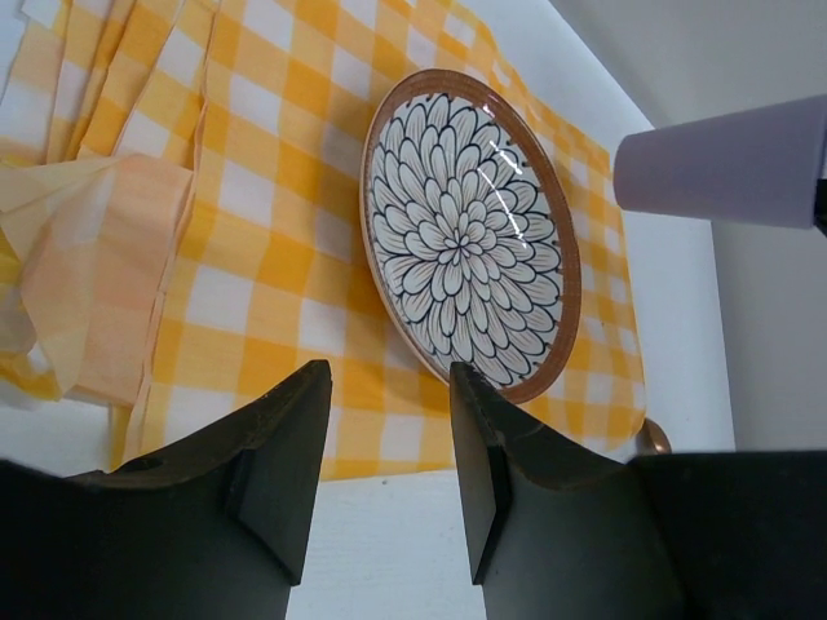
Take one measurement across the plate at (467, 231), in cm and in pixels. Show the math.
Actual size ≈ 19.9 cm
Opposite edges: (403, 80), (536, 397)
Size in pixels = √((536 - 403)² + (397 - 80)²) = 344 px
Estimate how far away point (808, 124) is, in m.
0.326
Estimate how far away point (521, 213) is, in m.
0.373
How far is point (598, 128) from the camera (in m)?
0.544
